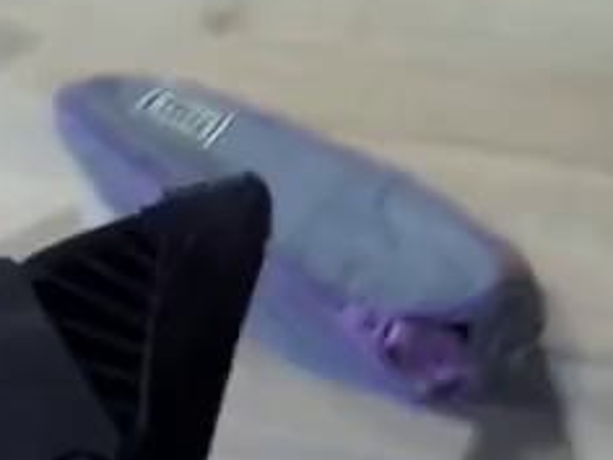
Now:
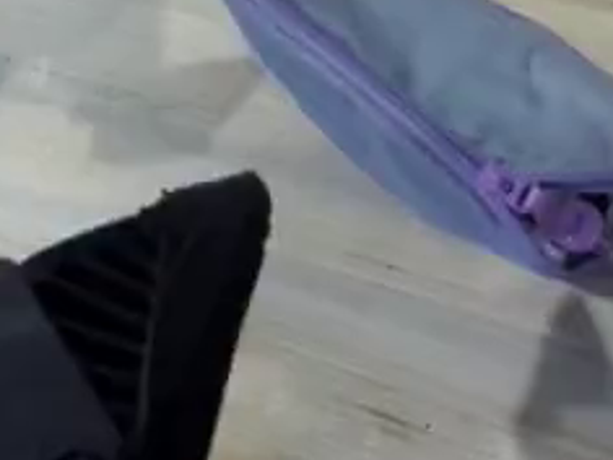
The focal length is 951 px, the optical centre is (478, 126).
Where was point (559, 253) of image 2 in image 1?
[425, 383]
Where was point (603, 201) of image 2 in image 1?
[465, 329]
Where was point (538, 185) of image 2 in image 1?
[401, 319]
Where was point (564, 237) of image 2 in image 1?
[430, 368]
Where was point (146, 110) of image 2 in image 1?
out of view
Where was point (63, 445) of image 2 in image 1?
on the gripper
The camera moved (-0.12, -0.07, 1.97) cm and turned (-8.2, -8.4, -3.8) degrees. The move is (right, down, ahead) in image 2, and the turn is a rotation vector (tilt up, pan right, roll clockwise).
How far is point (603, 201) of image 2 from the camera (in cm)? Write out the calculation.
In image 1: (465, 329)
Lens distortion: small
Corrected for the turn = (465, 329) rotated by (8.2, 8.4, 3.8) degrees = (595, 194)
Parallax in x = 595 − 603 = -8 px, too small to triangulate
Depth by eye ≈ 35.2 cm
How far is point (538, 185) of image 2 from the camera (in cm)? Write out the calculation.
In image 1: (401, 319)
Lens distortion: small
Corrected for the turn = (401, 319) rotated by (8.2, 8.4, 3.8) degrees = (533, 179)
Parallax in y = 179 − 185 = -6 px, too small to triangulate
Depth by eye ≈ 33.2 cm
